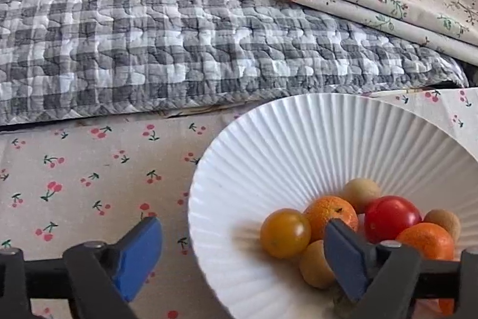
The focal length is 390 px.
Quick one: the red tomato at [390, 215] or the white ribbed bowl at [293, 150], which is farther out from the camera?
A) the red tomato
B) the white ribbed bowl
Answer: B
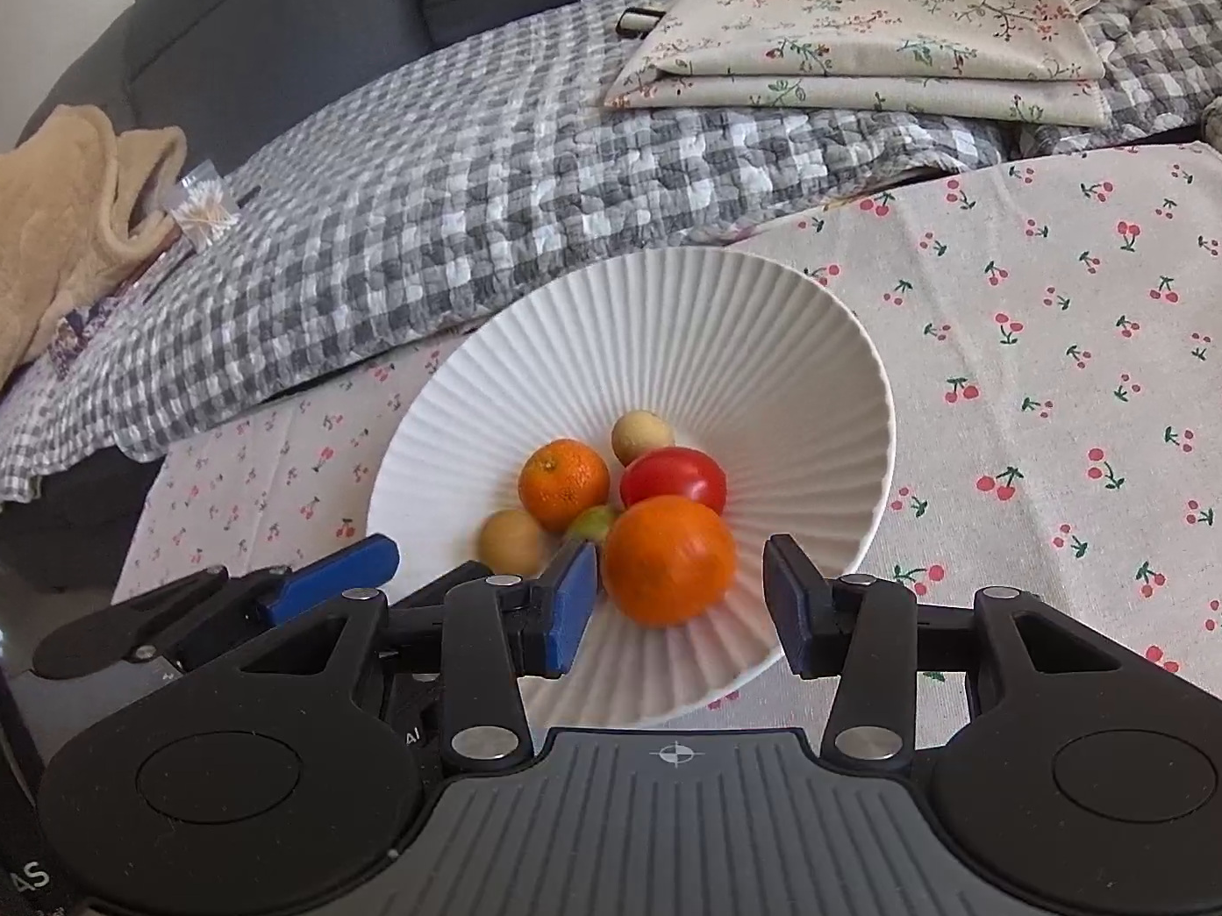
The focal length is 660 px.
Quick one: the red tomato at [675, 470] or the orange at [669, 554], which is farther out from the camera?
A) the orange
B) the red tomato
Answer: B
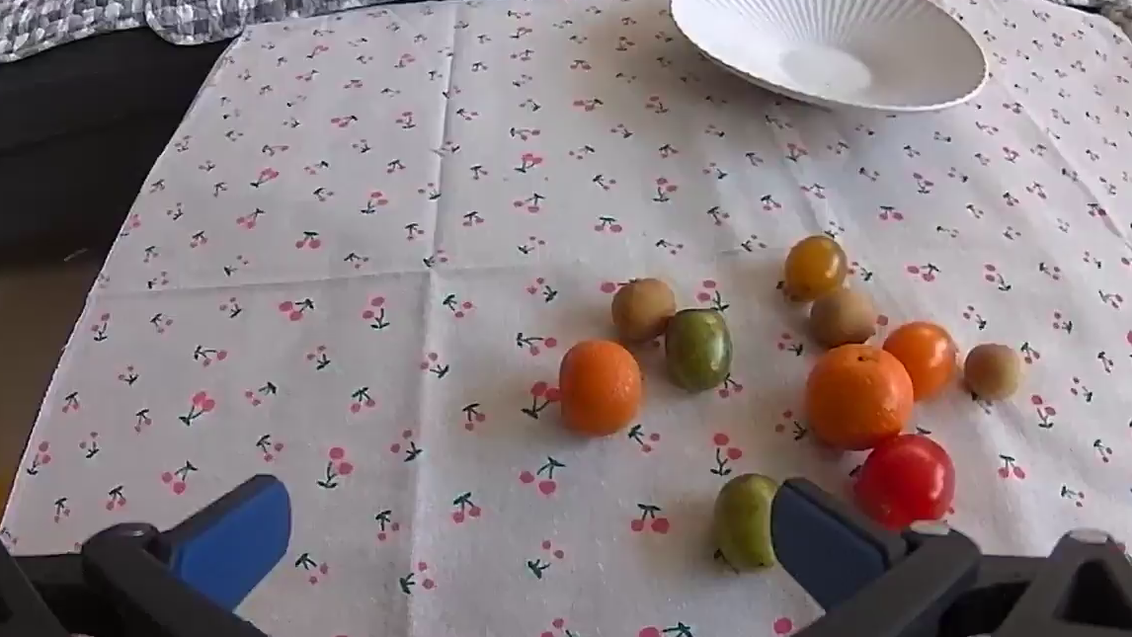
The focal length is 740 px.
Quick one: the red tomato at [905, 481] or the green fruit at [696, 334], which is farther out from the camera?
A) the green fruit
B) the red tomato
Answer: A
